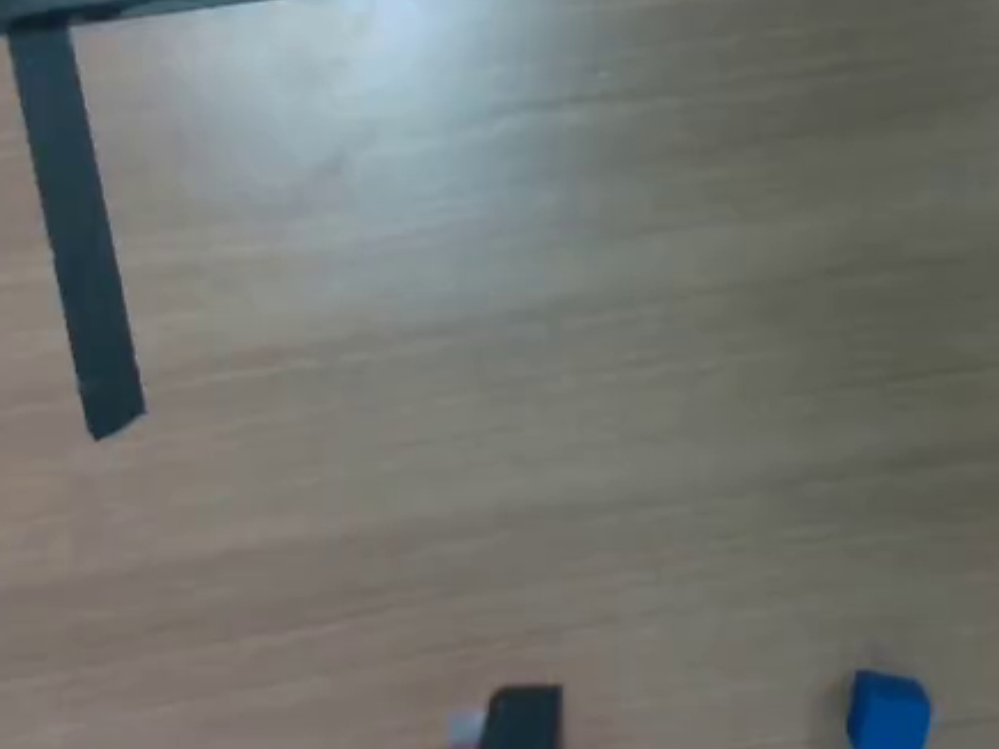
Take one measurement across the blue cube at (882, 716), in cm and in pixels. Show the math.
Real size: about 3.1 cm
Edges: (850, 711), (929, 725)
Size in pixels = sqrt((929 - 850)^2 + (725 - 711)^2) = 80 px
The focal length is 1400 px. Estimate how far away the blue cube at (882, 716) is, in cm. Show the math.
Distance = focal length * real size / size in pixels = 1400 * 3.1 / 80 = 54.2 cm
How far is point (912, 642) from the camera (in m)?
0.573
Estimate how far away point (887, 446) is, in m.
0.563
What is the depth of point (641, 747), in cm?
57.2
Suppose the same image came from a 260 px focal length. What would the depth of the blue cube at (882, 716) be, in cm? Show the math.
Distance = focal length * real size / size in pixels = 260 * 3.1 / 80 = 10.1 cm
